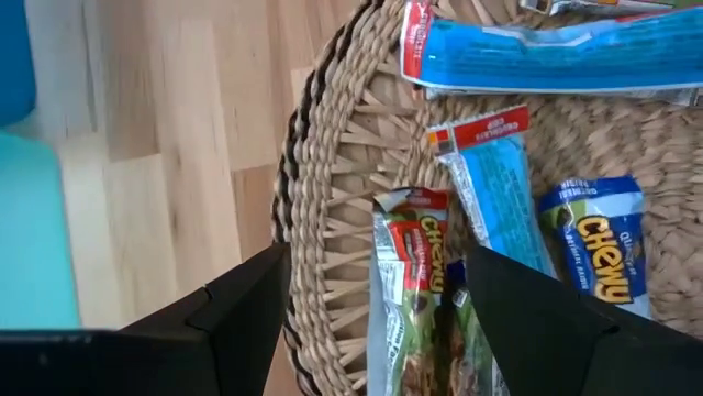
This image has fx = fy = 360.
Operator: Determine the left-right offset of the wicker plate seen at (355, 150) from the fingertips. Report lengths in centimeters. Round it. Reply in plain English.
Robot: Looks like 1cm left.
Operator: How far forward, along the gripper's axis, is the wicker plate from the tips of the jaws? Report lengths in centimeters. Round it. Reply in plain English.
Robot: Something like 10cm.
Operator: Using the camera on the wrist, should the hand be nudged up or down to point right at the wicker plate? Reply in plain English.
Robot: Up.
